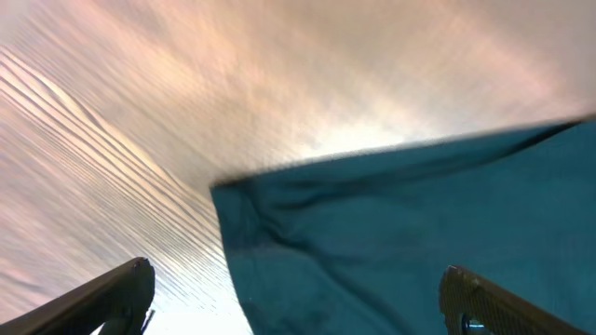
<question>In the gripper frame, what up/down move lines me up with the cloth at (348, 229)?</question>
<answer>131 mm down</answer>
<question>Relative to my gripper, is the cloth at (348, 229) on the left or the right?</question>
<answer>right</answer>
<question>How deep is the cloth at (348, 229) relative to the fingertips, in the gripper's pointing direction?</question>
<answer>194 mm</answer>
